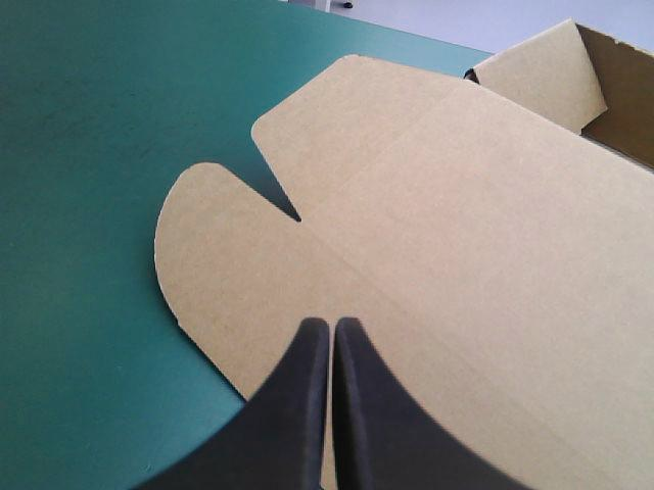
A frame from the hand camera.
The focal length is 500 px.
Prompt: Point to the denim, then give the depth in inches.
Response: I can't tell, because I don't see any denim.

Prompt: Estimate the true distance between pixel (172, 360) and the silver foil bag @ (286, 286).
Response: I can't see the silver foil bag here.

Prompt: Find the distance between pixel (635, 60) and the camera.
Response: 17.9 inches

Prompt: pixel (158, 335) vs pixel (113, 463), which is further away
Response: pixel (158, 335)

Prompt: Find a flat lid. Give the pixel, then the depth in inches.
Response: (439, 235), 12.9 inches

